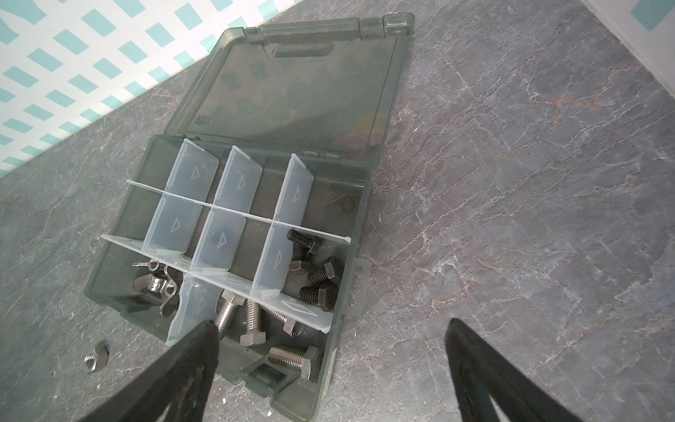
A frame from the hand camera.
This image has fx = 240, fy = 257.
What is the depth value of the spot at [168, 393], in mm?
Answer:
66 millimetres
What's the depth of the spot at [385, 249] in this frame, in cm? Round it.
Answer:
23 centimetres
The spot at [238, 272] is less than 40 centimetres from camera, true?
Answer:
yes
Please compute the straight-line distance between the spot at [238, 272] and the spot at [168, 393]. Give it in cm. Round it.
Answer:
22 centimetres
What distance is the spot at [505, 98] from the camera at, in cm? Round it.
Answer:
24 centimetres
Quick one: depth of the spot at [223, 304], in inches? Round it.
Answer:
10 inches
